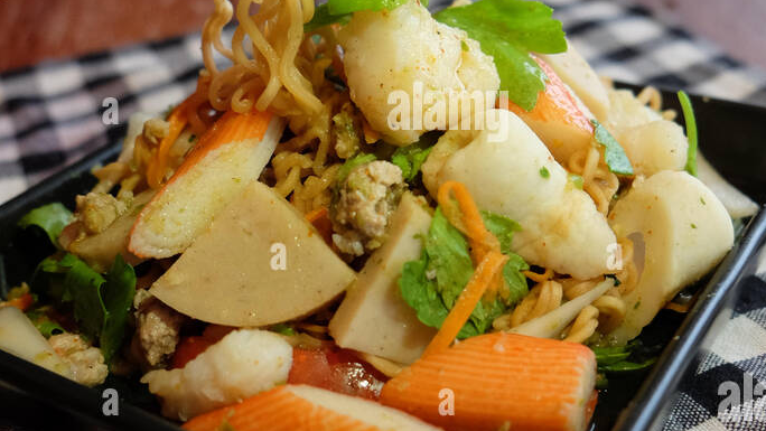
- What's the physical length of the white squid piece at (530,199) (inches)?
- 1.9 inches
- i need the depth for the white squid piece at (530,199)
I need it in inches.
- 12.7 inches
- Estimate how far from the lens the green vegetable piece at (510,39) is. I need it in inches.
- 13.8 inches
